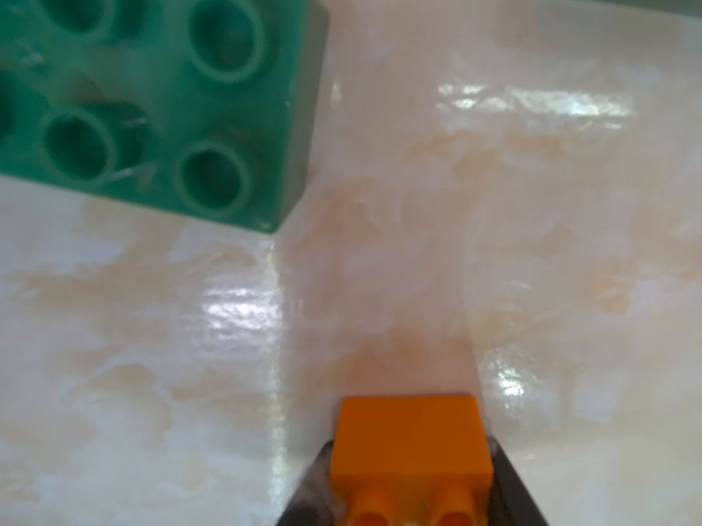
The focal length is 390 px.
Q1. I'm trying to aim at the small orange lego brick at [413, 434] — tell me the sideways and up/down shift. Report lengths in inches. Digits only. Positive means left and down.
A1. (-0.1, -0.7)

